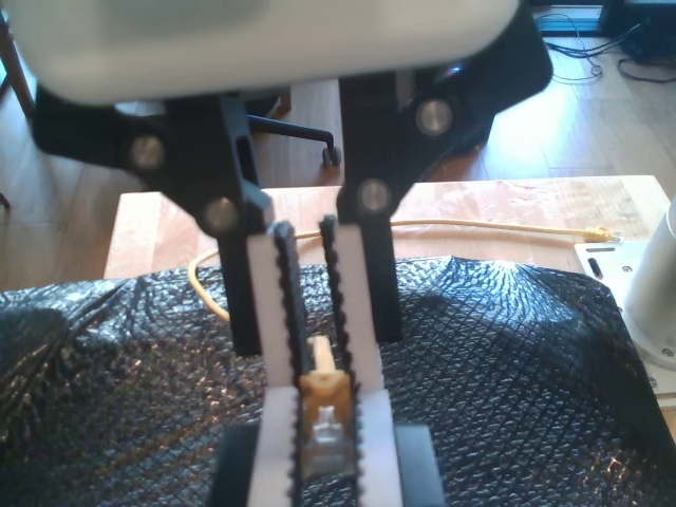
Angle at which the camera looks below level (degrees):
44
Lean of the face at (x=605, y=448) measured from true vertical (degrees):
78
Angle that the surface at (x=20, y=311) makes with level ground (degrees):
11
